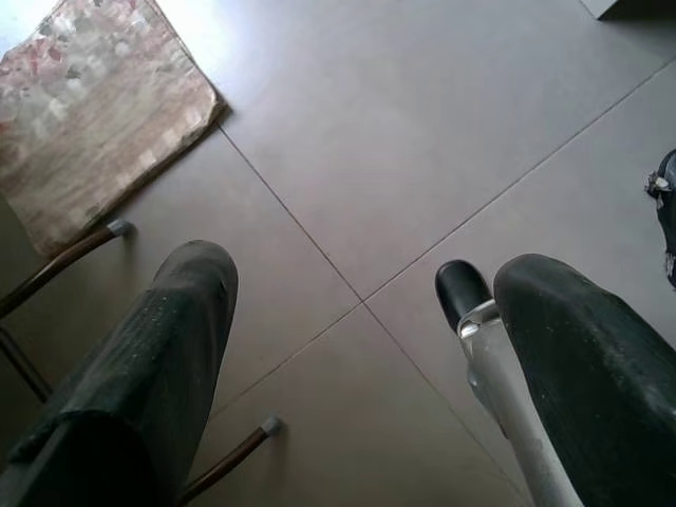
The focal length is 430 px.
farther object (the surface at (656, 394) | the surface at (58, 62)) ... surface at (58, 62)
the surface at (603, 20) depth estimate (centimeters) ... 58.3
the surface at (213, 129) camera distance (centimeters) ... 67.4
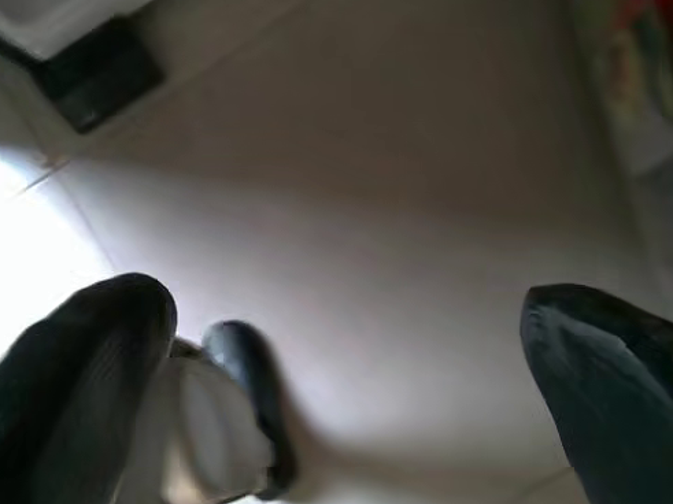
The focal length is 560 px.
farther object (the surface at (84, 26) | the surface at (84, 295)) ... surface at (84, 26)
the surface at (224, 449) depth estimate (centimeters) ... 30.0
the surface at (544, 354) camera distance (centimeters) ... 9.2
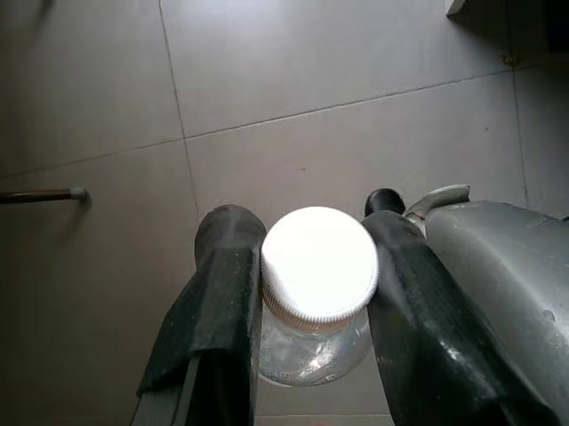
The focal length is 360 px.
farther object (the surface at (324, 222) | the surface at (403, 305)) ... surface at (324, 222)
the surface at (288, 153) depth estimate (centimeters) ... 67.9
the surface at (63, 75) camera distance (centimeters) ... 79.4
